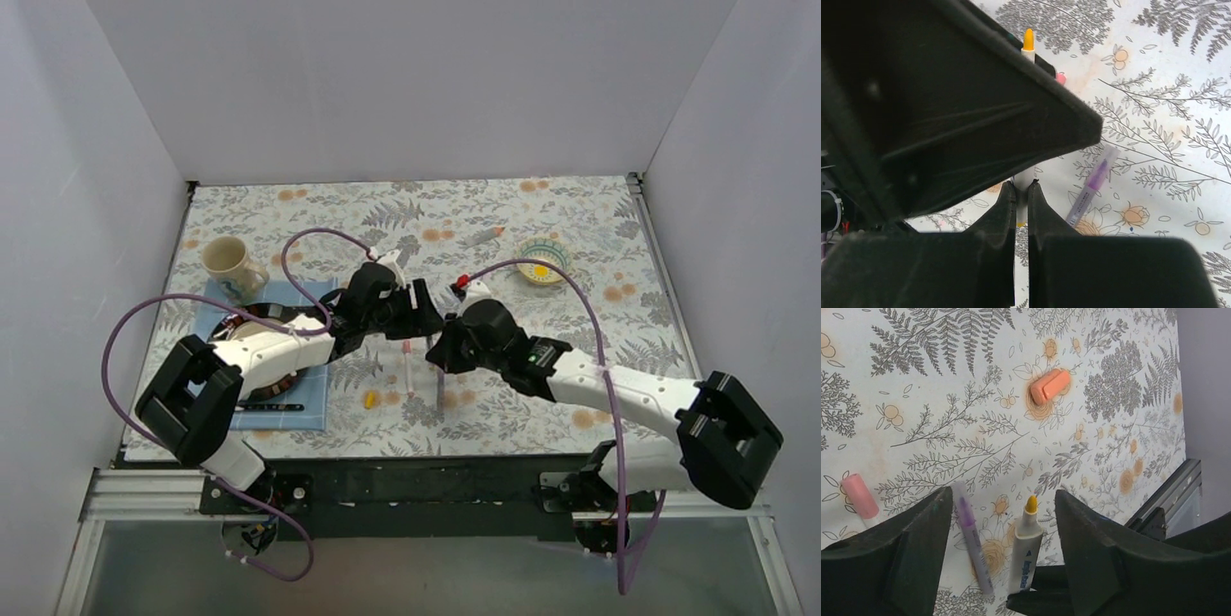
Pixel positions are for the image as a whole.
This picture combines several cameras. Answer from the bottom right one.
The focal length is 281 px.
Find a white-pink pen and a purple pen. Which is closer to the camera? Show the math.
White-pink pen: pixel (860, 496), depth ≈ 18.8 cm
Purple pen: pixel (969, 537), depth ≈ 25.2 cm
Compare the depths: 18.8 < 25.2
Closer: white-pink pen
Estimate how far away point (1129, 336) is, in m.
0.39
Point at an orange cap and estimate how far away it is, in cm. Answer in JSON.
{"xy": [1050, 386], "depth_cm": 27.8}
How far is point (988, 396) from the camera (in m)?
0.26
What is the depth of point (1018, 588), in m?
0.16
